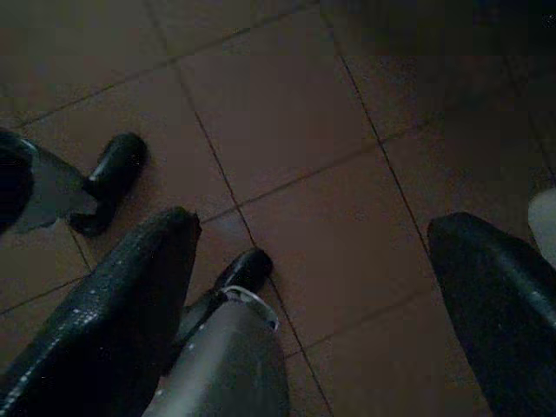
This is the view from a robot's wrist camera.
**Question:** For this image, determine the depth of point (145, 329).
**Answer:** 6.8cm

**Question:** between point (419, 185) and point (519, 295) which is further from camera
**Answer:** point (419, 185)

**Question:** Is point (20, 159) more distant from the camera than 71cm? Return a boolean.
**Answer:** false

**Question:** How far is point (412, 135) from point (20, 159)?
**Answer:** 58.3cm

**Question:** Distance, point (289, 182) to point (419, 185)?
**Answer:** 23.5cm

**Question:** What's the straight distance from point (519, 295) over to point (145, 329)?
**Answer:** 6.9cm

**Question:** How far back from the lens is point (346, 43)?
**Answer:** 63.7cm

